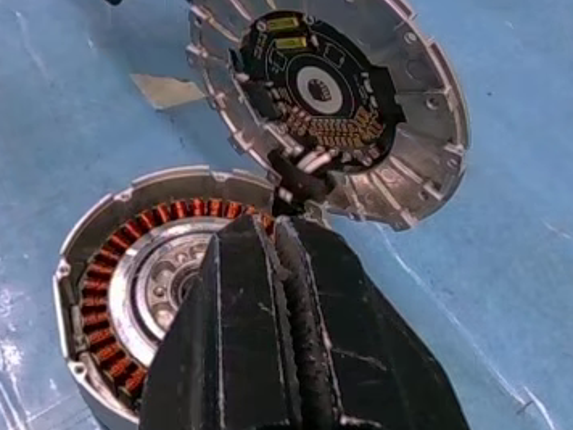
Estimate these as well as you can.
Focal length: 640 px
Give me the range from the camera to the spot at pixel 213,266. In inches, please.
3.3 inches
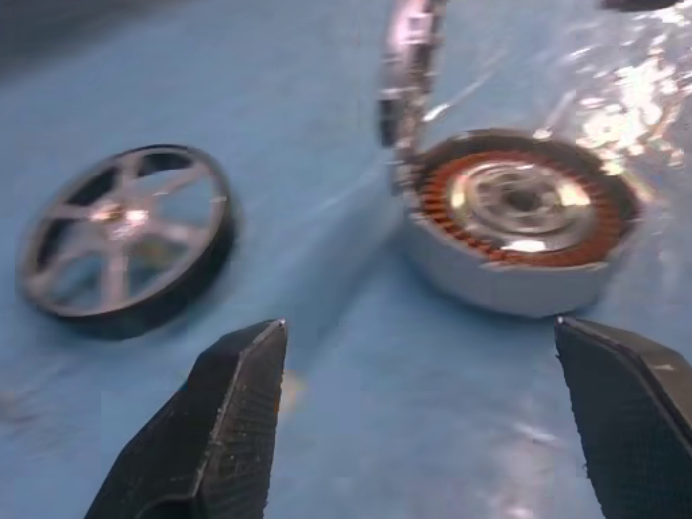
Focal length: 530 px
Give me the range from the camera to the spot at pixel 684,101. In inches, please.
13.0 inches
